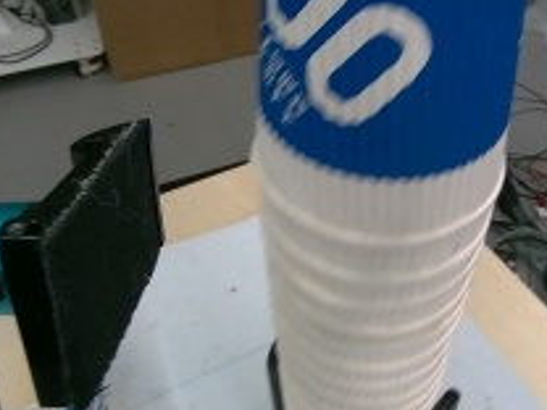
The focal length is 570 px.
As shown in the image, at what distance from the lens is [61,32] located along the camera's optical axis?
1969mm

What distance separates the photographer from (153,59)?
188.6 centimetres

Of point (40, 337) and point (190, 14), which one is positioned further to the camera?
point (190, 14)

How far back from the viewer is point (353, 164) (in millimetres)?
143

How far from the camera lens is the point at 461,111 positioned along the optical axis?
13.2cm

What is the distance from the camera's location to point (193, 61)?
1926 mm

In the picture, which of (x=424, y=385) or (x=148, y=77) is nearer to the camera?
(x=424, y=385)

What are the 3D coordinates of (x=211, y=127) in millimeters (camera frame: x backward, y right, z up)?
(-1690, -177, 228)

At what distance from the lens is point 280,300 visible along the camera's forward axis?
0.672 feet

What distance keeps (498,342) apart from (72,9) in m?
1.953

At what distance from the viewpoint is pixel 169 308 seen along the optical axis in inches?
18.61

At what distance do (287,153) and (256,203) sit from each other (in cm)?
41.5

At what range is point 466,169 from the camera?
0.476 feet

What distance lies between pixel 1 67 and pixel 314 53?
1959 mm

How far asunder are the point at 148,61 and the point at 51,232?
1913 millimetres

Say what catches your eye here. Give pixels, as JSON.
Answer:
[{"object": "blue band", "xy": [395, 43]}]

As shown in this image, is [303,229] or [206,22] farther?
[206,22]

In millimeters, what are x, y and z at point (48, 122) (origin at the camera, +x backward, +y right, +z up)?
(-1753, -668, 249)
